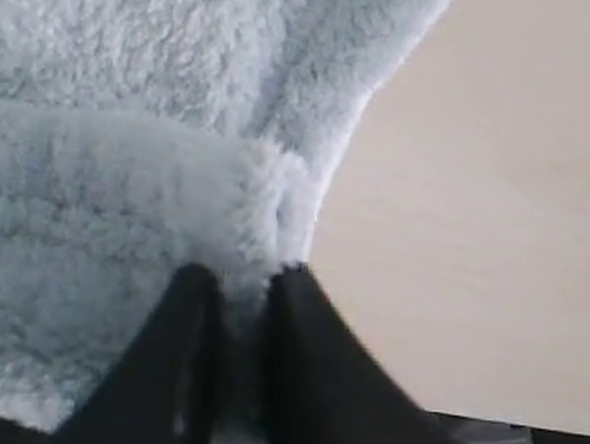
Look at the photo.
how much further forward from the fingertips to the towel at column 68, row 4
3.0 cm
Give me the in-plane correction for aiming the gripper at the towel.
left by 2.8 cm / up by 4.0 cm
